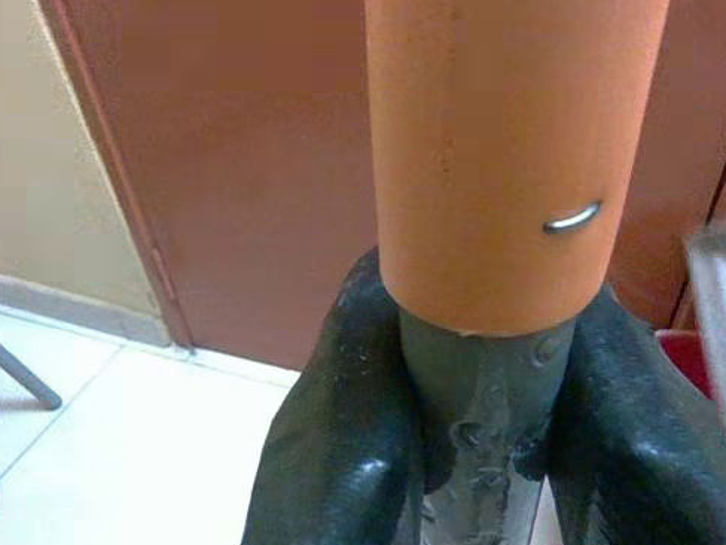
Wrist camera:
the depth at the point at [619, 456]? Answer: Somewhere near 5.9 cm.
Give me the depth of the point at [73, 291]. Answer: I'd estimate 117.7 cm.
What is the depth value of the point at [702, 256]? Answer: That's 64.4 cm.
i need the depth for the point at [149, 337] Answer: Somewhere near 116.3 cm.
